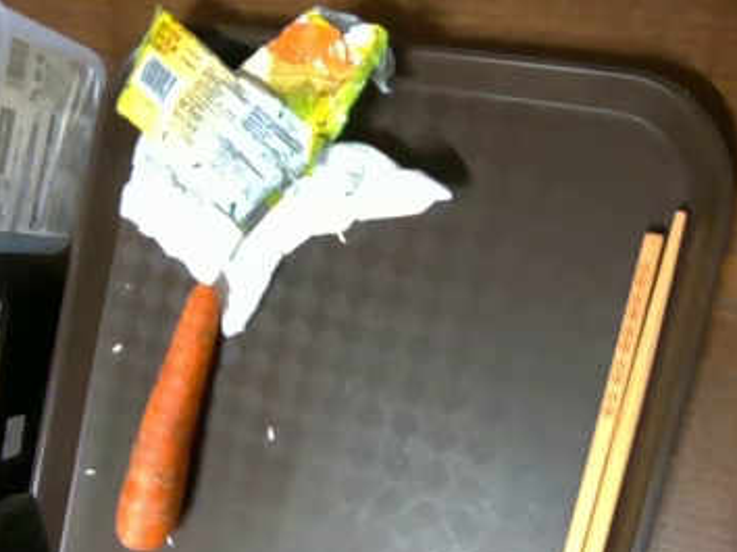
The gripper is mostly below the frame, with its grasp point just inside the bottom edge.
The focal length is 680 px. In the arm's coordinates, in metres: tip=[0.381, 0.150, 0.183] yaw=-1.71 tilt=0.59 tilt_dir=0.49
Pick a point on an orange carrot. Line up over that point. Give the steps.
Orange carrot: pixel (159, 455)
Spot straight below the gripper: (577, 407)
Error right in the picture: about -0.189 m
Error up in the picture: about -0.029 m
Picture right, in the arm's axes = (cos(yaw), sin(yaw)) = (cos(-1.71), sin(-1.71)) = (-0.139, -0.990)
Picture up, in the arm's axes = (-sin(yaw), cos(yaw)) = (0.990, -0.139)
Move = error right * picture right + error up * picture up = -0.189 * (-0.139, -0.990) + (-0.029) * (0.990, -0.139) = (-0.002, 0.191) m
Target = tip + move = (0.381, 0.150) + (-0.002, 0.191) = (0.379, 0.341) m
Length of the move = sqrt((-0.002)^2 + 0.191^2) = 0.191 m
Lined up to begin with (within 0.02 m)? 0.191 >= 0.02, so no
